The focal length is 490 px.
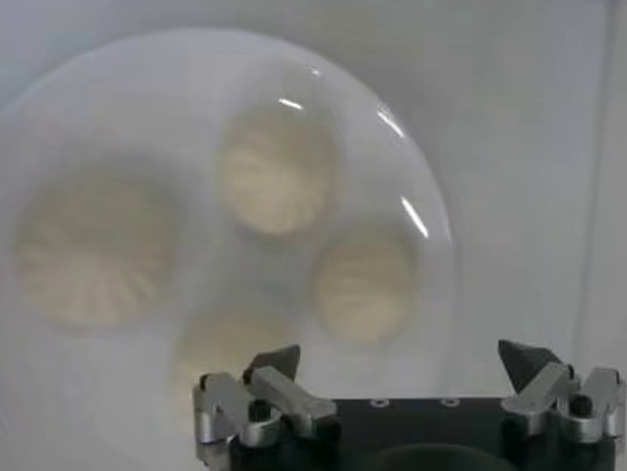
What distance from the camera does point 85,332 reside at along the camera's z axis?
0.301 metres

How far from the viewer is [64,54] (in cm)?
30.8

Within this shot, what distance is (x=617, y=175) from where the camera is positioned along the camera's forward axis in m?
0.448

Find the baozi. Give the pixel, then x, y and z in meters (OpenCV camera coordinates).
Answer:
(281, 168), at (-0.021, -0.046, 0.344)

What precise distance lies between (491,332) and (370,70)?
0.786 ft

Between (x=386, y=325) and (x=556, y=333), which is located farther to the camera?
(x=556, y=333)

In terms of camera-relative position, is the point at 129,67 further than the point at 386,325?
No

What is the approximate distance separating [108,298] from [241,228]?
8.8 centimetres

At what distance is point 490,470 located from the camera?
12.4 centimetres

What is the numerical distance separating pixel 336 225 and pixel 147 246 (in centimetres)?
12.5

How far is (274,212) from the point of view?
0.342 metres

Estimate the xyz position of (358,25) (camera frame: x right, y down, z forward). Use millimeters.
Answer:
(35, -160, 375)

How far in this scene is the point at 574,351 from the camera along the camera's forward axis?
44.1 centimetres

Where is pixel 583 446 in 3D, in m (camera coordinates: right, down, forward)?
(0.081, 0.064, 0.137)

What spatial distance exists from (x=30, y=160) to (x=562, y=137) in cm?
42.5

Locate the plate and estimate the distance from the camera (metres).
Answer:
(429, 212), 0.369 metres

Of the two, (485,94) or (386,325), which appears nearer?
(386,325)

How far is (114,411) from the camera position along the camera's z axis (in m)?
0.305

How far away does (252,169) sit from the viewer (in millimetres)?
337
